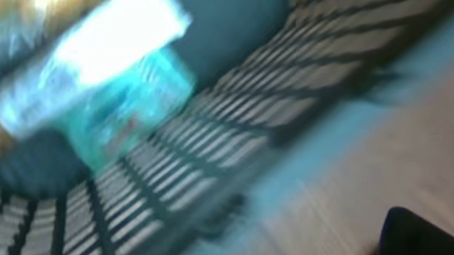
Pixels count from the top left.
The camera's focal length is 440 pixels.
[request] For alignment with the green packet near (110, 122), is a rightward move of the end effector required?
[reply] nope
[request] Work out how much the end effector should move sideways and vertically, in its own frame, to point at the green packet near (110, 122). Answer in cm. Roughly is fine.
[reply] left by 5 cm, down by 15 cm
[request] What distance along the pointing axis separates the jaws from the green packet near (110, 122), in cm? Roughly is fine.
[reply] 28 cm
